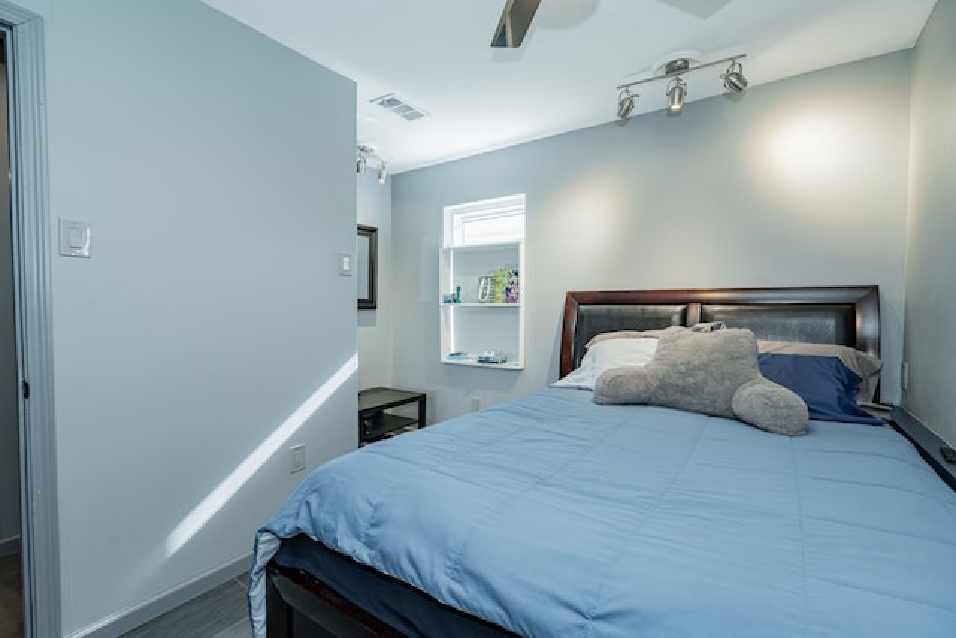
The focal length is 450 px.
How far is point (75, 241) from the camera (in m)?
1.517
